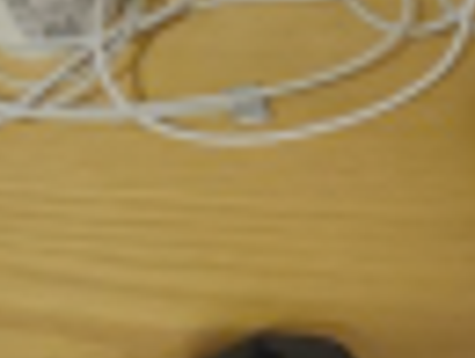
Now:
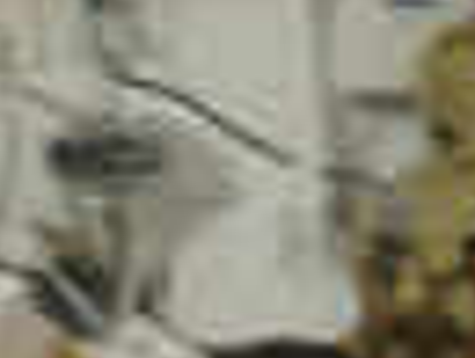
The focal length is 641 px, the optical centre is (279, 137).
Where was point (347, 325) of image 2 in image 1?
out of view
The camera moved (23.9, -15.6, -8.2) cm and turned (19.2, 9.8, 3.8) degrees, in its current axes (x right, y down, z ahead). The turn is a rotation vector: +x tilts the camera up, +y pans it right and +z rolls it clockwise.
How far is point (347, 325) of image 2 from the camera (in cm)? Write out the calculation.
Match in image 1: out of view, so can't triangulate
Depth ≈ 46.1 cm
